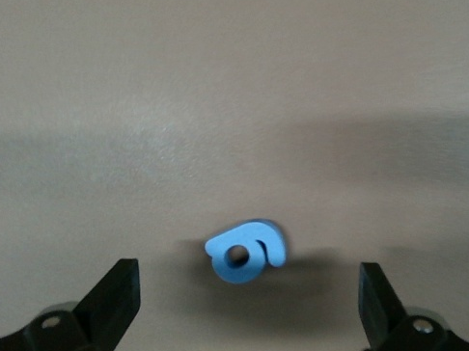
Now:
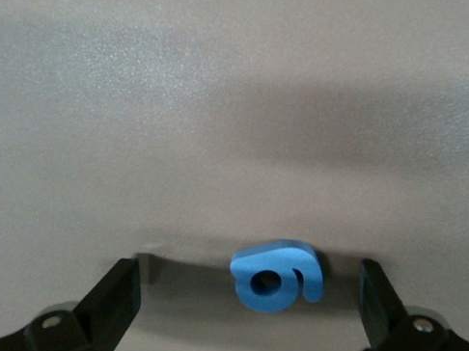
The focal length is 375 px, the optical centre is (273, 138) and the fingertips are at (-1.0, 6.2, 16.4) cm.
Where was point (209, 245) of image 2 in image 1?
[189, 233]
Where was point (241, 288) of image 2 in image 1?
[217, 264]
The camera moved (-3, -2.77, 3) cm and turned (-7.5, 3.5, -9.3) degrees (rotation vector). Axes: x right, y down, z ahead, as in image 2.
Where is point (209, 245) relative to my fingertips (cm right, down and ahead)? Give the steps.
Match in image 1: (189, 233)
Lens distortion: small
With the camera's turn undone = (189, 233) rotated by (7.5, -3.5, 9.3) degrees = (156, 167)
Disparity in y = 167 - 245 = -78 px
Pixels from centre = 167 - 138 = 29 px
Depth = (focal length * move down - pixels from centre * move ahead) / disparity = (375 * (-2.77) - 29 * 3) / (-78) = (-1038.75 - 87) / (-78) = -1125.75 / (-78) = 14.4 cm
Right of the camera = (x - centre x) * depth / focal length = (209 - 273) * 14.4 / 375 = -2.5 cm
Down from the camera = (y - centre y) * depth / focal length = (245 - 138) * 14.4 / 375 = 4.1 cm
From the fingertips = (right, down, depth) - fingertips = (-2.5, 4.1, 14.4) - (-1.0, 6.2, 16.4) = (-1.5, -2.1, -2.0) cm
Is that point where the fingertips would close? no
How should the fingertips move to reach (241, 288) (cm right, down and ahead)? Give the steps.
Match in image 1: (217, 264)
Lens distortion: small
With the camera's turn undone = (217, 264) rotated by (7.5, -3.5, 9.3) degrees = (180, 201)
Disparity in y = 201 - 288 = -87 px
Pixels from centre = 201 - 138 = 63 px
Depth = (focal length * move down - pixels from centre * move ahead) / disparity = (375 * (-2.77) - 63 * 3) / (-87) = (-1038.75 - 189) / (-87) = -1227.75 / (-87) = 14.1 cm
Right of the camera = (x - centre x) * depth / focal length = (241 - 273) * 14.1 / 375 = -1.2 cm
Down from the camera = (y - centre y) * depth / focal length = (288 - 138) * 14.1 / 375 = 5.6 cm
From the fingertips = (right, down, depth) - fingertips = (-1.2, 5.6, 14.1) - (-1.0, 6.2, 16.4) = (-0.2, -0.6, -2.3) cm
Is that point where the fingertips would close? yes
